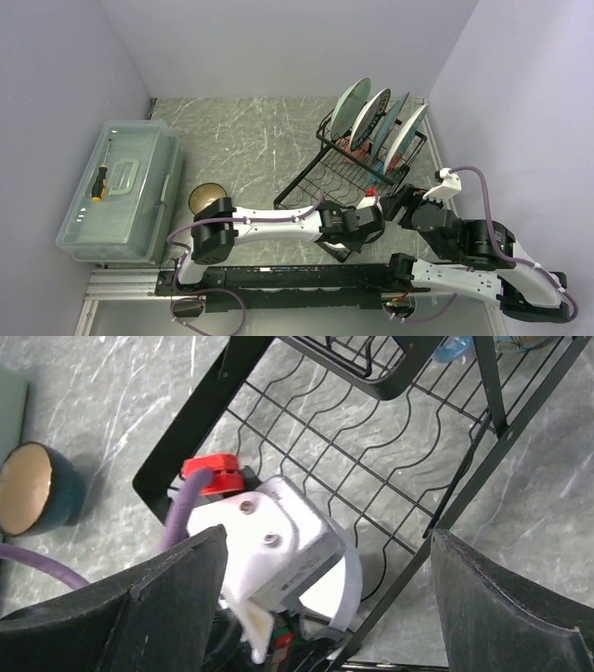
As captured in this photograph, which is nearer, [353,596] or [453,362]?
[353,596]

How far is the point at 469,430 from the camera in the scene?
0.371m

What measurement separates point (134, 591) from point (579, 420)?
37.3 cm

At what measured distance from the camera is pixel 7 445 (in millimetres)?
694

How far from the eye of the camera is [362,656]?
39.7cm

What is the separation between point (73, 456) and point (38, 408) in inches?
5.31

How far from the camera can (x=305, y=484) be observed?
43.7cm

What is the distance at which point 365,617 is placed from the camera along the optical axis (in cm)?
39.6

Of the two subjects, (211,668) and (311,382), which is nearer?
(211,668)

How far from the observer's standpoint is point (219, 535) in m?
0.150

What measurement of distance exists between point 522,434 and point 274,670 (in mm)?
290

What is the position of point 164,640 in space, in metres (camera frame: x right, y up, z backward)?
(-0.031, -0.032, -0.106)

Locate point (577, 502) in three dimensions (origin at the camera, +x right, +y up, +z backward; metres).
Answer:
(0.229, 0.001, -0.327)

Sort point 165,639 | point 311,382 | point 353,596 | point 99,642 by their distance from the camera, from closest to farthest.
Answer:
point 99,642, point 165,639, point 353,596, point 311,382

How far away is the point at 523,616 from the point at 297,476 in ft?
1.226

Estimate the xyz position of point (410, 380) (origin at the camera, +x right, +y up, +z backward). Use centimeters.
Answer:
(4.6, 5.0, -16.9)

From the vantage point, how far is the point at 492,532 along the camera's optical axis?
0.356 meters

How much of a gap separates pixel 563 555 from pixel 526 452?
0.092 m

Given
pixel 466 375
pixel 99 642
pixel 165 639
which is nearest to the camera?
pixel 99 642

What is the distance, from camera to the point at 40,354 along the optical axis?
738 mm

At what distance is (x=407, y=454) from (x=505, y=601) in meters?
0.335

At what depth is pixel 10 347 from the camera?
0.786 metres

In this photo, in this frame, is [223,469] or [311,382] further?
[311,382]
